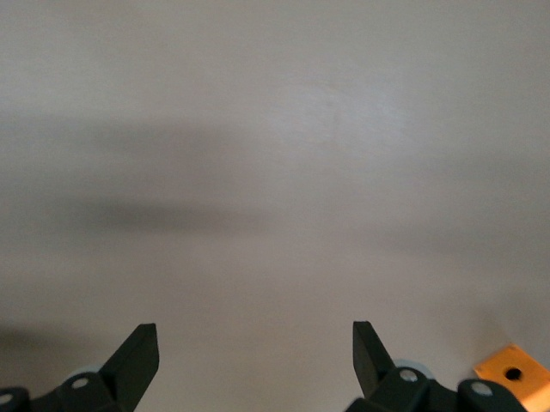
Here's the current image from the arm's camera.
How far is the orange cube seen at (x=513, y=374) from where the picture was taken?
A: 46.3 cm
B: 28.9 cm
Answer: A
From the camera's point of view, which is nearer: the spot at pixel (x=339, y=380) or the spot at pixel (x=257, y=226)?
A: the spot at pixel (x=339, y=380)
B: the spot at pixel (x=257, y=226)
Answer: B
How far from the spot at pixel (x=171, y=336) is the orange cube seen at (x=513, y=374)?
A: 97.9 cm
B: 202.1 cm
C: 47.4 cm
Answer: C
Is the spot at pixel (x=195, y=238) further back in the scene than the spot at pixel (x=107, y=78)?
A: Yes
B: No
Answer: A
